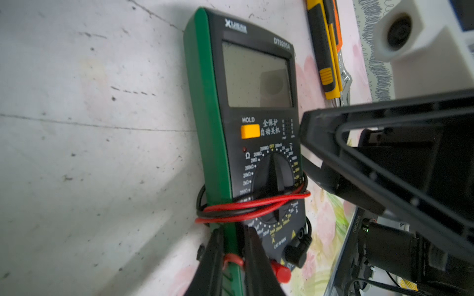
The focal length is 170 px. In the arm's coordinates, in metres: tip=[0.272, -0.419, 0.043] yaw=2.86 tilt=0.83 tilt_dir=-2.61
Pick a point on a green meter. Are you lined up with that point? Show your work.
Green meter: pixel (239, 60)
Spot straight below the gripper: (234, 237)
Gap right in the picture ≈ -0.001 m
Gap up in the picture ≈ 0.097 m
Picture right, in the arm's axes = (cos(yaw), sin(yaw)) = (cos(2.86), sin(2.86)) = (-0.961, 0.278)
Picture up, in the arm's axes = (-sin(yaw), cos(yaw)) = (-0.278, -0.961)
Move = gap right × picture right + gap up × picture up = -0.001 × (-0.961, 0.278) + 0.097 × (-0.278, -0.961) = (-0.026, -0.093) m
Goal = tip + move = (0.272, -0.419) + (-0.026, -0.093) = (0.246, -0.512) m
Distance to move = √((-0.026)² + (-0.093)²) = 0.097 m
Lined up (within 0.02 m)? 0.097 ≥ 0.02, so no
